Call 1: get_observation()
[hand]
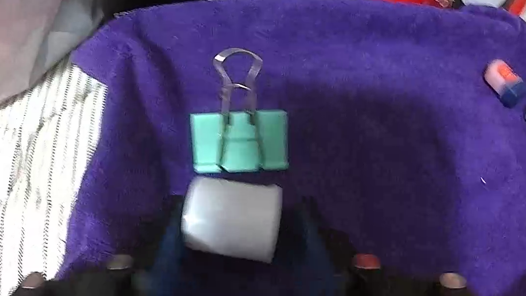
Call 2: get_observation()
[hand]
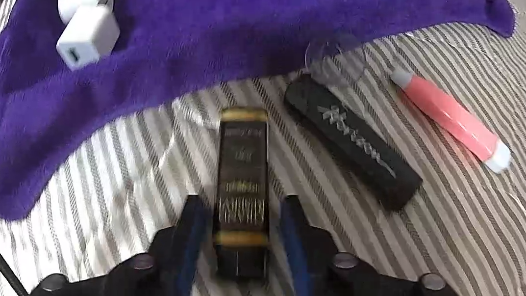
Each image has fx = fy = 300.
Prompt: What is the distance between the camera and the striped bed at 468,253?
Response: 0.108 m.

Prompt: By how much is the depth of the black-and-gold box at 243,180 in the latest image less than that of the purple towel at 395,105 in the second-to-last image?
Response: 0.037 m.

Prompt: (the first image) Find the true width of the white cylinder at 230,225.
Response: 0.034 m.

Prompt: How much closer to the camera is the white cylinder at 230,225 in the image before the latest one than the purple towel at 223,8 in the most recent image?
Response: 0.084 m.

